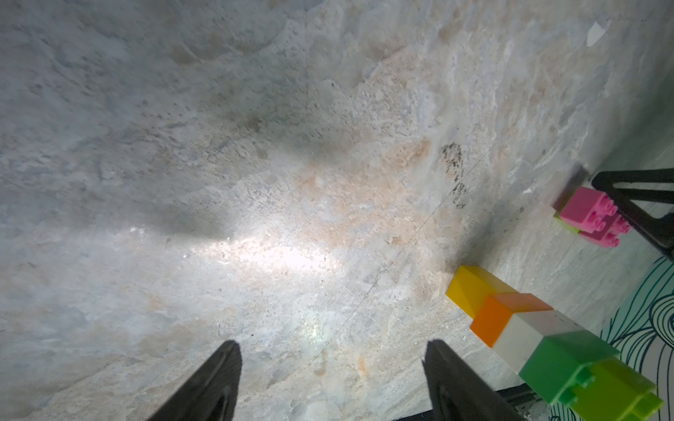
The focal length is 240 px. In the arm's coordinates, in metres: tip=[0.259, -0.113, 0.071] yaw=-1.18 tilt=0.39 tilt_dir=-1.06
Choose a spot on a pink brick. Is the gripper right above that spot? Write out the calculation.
Pink brick: pixel (583, 212)
Where the gripper would land: (294, 259)
Gap right in the image ≈ 0.267 m
Gap up in the image ≈ -0.004 m
Image right, in the arm's axes = (cos(yaw), sin(yaw)) = (cos(-1.18), sin(-1.18)) = (0.381, -0.925)
Image up, in the arm's axes = (-sin(yaw), cos(yaw)) = (0.925, 0.381)
Move = gap right × image right + gap up × image up = 0.267 × (0.381, -0.925) + (-0.004) × (0.925, 0.381) = (0.098, -0.248) m
Goal = tip + move = (0.259, -0.113) + (0.098, -0.248) = (0.357, -0.361) m
Distance to move = √(0.098² + (-0.248)²) = 0.267 m
Lined up (within 0.02 m)? 0.267 ≥ 0.02, so no
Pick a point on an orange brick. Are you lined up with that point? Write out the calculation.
Orange brick: pixel (502, 306)
Where the gripper would land: (294, 259)
Gap right in the image ≈ 0.138 m
Gap up in the image ≈ -0.043 m
Image right, in the arm's axes = (cos(yaw), sin(yaw)) = (cos(-1.18), sin(-1.18)) = (0.381, -0.925)
Image up, in the arm's axes = (-sin(yaw), cos(yaw)) = (0.925, 0.381)
Move = gap right × image right + gap up × image up = 0.138 × (0.381, -0.925) + (-0.043) × (0.925, 0.381) = (0.013, -0.144) m
Goal = tip + move = (0.259, -0.113) + (0.013, -0.144) = (0.272, -0.257) m
Distance to move = √(0.013² + (-0.144)²) = 0.145 m
Lined up (within 0.02 m)? 0.145 ≥ 0.02, so no
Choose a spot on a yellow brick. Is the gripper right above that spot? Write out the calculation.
Yellow brick: pixel (474, 284)
Where the gripper would land: (294, 259)
Gap right in the image ≈ 0.149 m
Gap up in the image ≈ -0.051 m
Image right, in the arm's axes = (cos(yaw), sin(yaw)) = (cos(-1.18), sin(-1.18)) = (0.381, -0.925)
Image up, in the arm's axes = (-sin(yaw), cos(yaw)) = (0.925, 0.381)
Move = gap right × image right + gap up × image up = 0.149 × (0.381, -0.925) + (-0.051) × (0.925, 0.381) = (0.010, -0.157) m
Goal = tip + move = (0.259, -0.113) + (0.010, -0.157) = (0.269, -0.270) m
Distance to move = √(0.010² + (-0.157)²) = 0.157 m
Lined up (within 0.02 m)? 0.157 ≥ 0.02, so no
